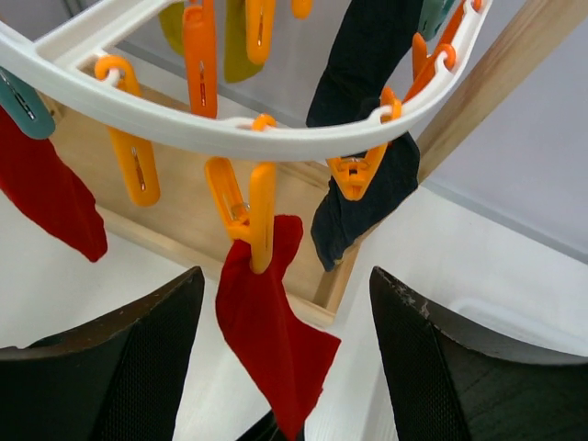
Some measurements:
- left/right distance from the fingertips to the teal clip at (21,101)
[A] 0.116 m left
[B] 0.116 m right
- A
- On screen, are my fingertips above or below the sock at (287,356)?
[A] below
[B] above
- B
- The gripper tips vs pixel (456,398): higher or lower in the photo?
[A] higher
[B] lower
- A
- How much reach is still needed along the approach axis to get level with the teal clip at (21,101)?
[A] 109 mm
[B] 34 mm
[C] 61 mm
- C
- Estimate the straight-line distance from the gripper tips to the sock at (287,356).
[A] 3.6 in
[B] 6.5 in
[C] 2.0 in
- A
